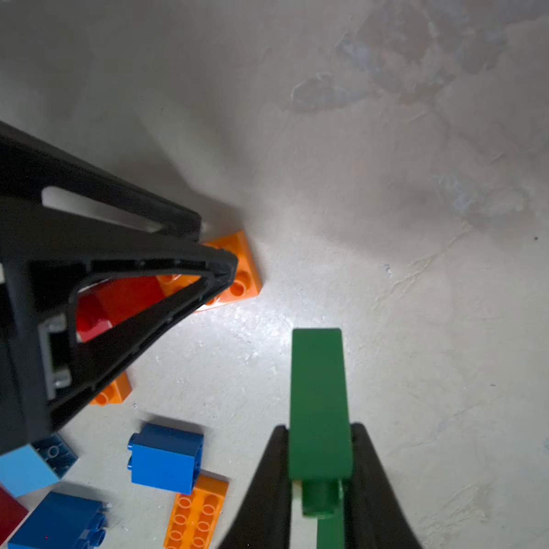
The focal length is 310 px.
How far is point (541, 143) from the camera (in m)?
0.143
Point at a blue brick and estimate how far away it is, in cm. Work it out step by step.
Position in the image: (165, 450)
Opposite edges: (132, 451), (200, 465)
Span in pixels = sqrt((200 - 132)^2 + (465 - 451)^2) = 69 px
Real span ≈ 4.2 cm
Distance = focal length * real span / span in pixels = 310 * 4.2 / 69 = 18.9 cm
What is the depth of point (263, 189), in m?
0.154
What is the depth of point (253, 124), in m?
0.145
